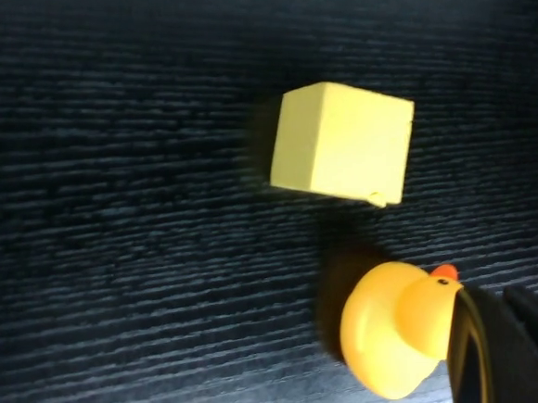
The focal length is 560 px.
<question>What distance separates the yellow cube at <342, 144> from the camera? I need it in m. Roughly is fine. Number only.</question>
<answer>0.19</answer>
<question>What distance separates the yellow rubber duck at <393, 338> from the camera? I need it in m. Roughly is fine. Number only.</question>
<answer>0.21</answer>
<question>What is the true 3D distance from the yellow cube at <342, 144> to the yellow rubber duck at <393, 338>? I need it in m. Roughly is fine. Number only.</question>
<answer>0.08</answer>
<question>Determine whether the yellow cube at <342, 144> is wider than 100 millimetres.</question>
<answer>No</answer>
